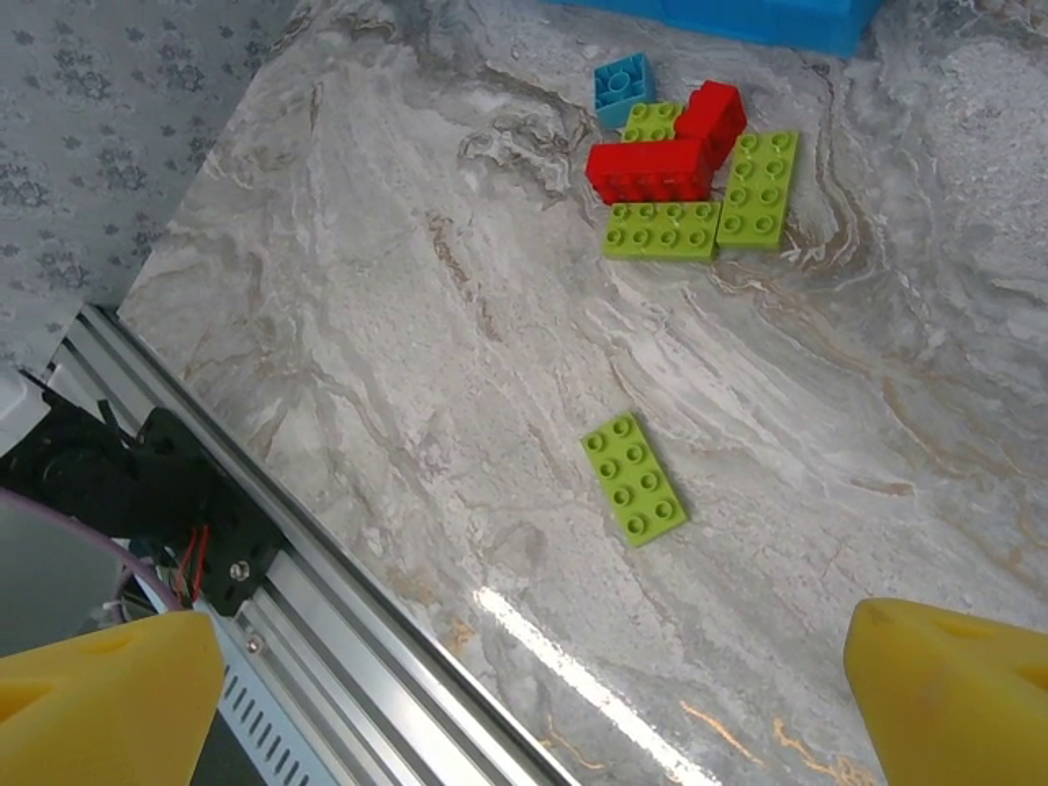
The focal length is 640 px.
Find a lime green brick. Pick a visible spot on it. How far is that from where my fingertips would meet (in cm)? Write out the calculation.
Where the fingertips would meet: pixel (533, 635), depth ≈ 9.3 cm
Lime green brick: pixel (631, 475), depth ≈ 32.6 cm
Forward = object depth - fingertip depth = 32.6 - 9.3 = 23.3 cm
Right of the fingertips ≈ 5.2 cm
Down from the fingertips ≈ 0.6 cm
Straight-line distance = sqrt(forward^2 + right^2 + down^2) = sqrt(23.3^2 + 5.2^2 + 0.6^2) = 23.9 cm
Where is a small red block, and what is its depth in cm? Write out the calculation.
Location: (714, 115)
Opposite edges: (688, 105), (736, 136)
Size in the image = sqrt((736 - 688)^2 + (136 - 105)^2) = 57 px
True size ≈ 3.2 cm
Distance from the camera = focal length * true size / size in the image = 640 * 3.2 / 57 = 35.9 cm
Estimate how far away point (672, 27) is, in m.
0.370
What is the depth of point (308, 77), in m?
0.571
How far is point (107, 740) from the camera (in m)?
0.070
